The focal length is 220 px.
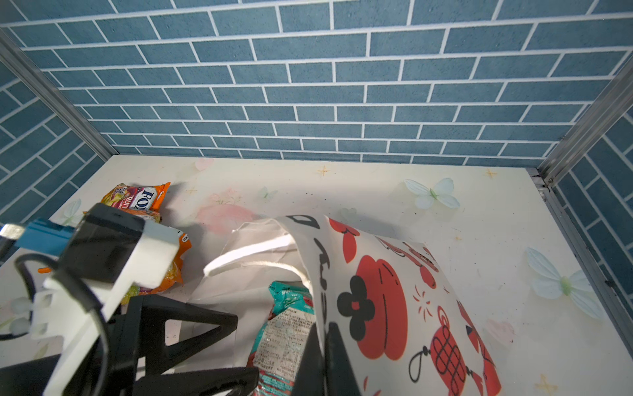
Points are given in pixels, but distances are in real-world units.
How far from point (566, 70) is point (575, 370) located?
0.437 meters

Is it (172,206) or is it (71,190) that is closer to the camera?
(172,206)

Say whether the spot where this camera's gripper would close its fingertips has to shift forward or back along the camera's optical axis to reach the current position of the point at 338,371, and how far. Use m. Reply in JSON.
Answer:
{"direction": "back", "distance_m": 0.026}

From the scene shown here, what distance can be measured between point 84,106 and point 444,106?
2.876 feet

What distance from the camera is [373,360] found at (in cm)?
9.4

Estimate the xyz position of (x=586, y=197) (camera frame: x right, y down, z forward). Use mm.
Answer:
(531, -21, 447)

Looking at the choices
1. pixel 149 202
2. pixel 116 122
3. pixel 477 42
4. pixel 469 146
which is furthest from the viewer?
pixel 116 122

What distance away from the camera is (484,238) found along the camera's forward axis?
0.416 metres

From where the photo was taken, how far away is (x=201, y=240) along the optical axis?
0.464m

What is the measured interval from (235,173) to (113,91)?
33.7cm

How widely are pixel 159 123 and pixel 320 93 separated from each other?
1.468 feet

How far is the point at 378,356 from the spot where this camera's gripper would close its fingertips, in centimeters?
2.8

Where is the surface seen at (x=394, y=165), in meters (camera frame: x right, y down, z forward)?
(0.177, -0.095, 0.543)

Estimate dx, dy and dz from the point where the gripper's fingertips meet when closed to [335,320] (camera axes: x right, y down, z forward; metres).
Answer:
(0.006, -0.008, -0.004)

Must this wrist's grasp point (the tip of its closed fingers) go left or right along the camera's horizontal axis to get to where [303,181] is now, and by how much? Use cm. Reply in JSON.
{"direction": "left", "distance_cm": 4.3}

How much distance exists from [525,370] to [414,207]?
0.279 meters

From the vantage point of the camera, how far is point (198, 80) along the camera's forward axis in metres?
0.487

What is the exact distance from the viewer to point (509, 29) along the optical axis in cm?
34.8

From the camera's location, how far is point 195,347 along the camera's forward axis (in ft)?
0.595

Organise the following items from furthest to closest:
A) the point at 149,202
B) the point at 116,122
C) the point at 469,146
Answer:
the point at 116,122
the point at 469,146
the point at 149,202

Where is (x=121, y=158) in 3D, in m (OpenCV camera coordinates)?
(-0.594, -0.135, 0.657)

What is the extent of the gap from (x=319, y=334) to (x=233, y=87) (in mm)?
533

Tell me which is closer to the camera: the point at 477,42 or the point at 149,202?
the point at 477,42

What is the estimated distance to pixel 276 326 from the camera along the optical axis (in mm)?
188

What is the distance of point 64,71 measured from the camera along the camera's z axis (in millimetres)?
517

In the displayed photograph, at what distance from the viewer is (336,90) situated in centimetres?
45.5

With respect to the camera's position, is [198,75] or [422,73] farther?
[198,75]
